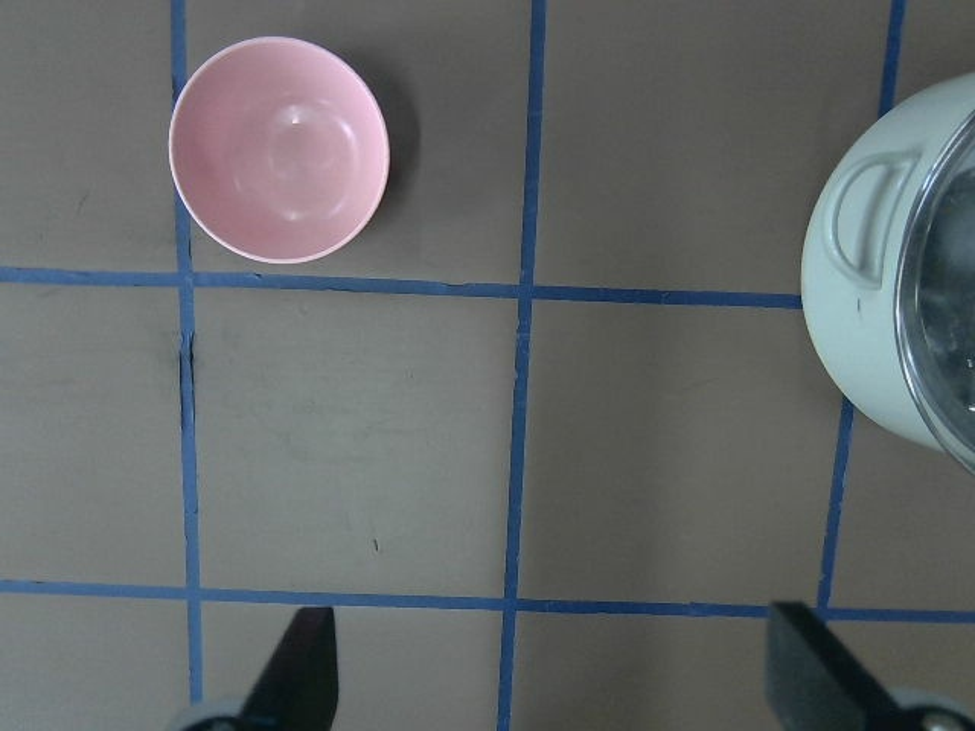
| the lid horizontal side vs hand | right |
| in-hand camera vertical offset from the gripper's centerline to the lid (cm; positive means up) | 2.2 |
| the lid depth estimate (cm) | 39.0 |
